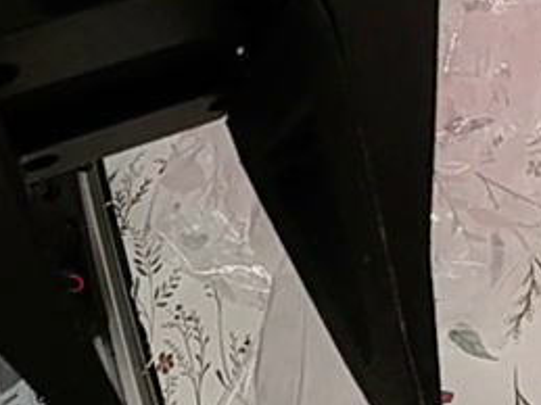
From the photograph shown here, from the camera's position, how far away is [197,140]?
550mm

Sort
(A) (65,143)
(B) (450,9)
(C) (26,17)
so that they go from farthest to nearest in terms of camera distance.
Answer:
(B) (450,9) > (A) (65,143) > (C) (26,17)

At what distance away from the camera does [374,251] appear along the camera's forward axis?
0.11m

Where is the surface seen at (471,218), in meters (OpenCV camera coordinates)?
(0.115, 0.009, 0.399)

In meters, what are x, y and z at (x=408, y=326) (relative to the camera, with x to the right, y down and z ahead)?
(0.021, 0.019, 0.109)

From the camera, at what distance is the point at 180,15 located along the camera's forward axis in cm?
10.1

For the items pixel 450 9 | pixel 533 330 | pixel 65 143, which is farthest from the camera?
pixel 450 9

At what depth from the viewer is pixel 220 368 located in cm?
42.5

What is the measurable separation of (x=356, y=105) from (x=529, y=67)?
37.1 cm

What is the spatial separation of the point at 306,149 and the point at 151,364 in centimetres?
35.7

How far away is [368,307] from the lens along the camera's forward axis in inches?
4.52

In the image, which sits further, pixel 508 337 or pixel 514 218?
pixel 514 218

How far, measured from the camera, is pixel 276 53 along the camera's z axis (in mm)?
121

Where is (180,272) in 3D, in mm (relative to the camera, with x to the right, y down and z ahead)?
(-61, 48, 484)

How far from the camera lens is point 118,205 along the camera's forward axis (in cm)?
55.4

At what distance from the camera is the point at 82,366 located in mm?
91

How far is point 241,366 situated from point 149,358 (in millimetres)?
77

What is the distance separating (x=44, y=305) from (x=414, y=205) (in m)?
0.06

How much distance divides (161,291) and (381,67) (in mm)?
399

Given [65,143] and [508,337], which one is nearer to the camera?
[65,143]

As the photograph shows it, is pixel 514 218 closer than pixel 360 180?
No

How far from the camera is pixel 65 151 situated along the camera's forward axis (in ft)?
0.44
